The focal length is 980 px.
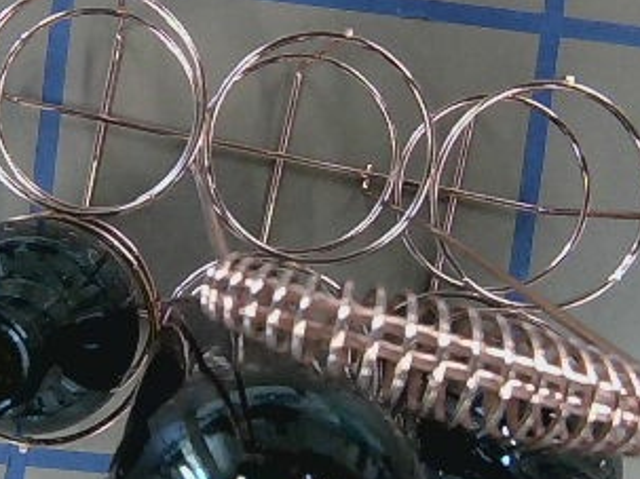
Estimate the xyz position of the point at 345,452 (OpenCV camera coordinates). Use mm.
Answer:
(5, 43, 197)

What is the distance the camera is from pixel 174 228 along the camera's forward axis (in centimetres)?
47.0

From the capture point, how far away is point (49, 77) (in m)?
0.458

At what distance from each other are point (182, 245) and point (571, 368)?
325 millimetres

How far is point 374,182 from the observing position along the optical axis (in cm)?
48.2

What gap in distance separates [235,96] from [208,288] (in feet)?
1.039

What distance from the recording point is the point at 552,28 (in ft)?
1.620

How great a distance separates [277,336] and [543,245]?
0.359 meters

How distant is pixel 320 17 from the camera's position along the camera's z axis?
18.73 inches

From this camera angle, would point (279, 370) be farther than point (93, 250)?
No

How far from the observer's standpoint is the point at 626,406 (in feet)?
0.547

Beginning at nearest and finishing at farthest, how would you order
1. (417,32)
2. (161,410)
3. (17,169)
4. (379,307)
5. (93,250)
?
(379,307), (161,410), (93,250), (17,169), (417,32)

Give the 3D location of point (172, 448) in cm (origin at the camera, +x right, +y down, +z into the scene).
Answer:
(-3.1, 4.4, 20.2)

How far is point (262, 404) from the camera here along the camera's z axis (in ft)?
0.677

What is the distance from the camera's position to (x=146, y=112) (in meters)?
0.466

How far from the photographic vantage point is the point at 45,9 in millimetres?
456

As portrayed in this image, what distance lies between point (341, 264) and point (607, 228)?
0.135 meters

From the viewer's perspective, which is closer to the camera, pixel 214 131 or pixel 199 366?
pixel 199 366

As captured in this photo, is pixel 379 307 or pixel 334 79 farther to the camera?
pixel 334 79

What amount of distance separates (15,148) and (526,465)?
0.280 meters

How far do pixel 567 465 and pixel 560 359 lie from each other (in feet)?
0.499

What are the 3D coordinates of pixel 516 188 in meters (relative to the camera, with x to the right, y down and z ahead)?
(0.096, -0.025, 0.495)

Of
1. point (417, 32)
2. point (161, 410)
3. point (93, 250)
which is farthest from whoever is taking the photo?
point (417, 32)
